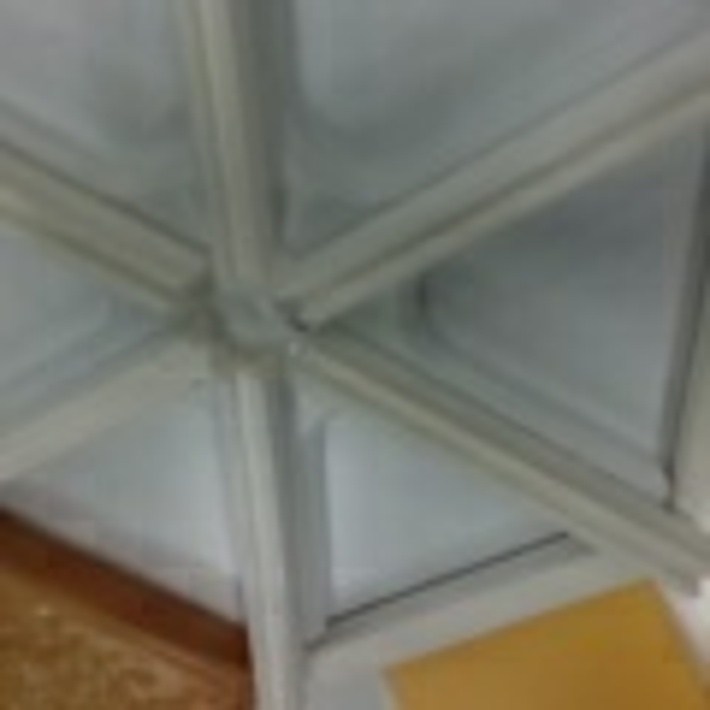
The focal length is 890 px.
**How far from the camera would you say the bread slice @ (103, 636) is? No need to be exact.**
~0.19 meters

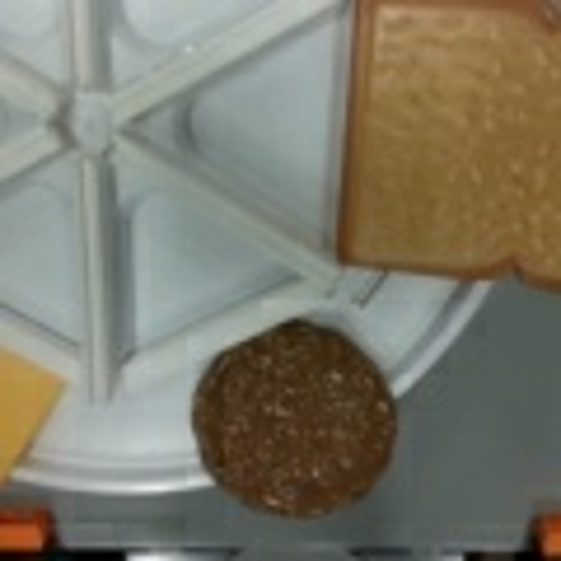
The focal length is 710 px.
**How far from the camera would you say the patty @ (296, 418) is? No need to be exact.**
~0.25 meters

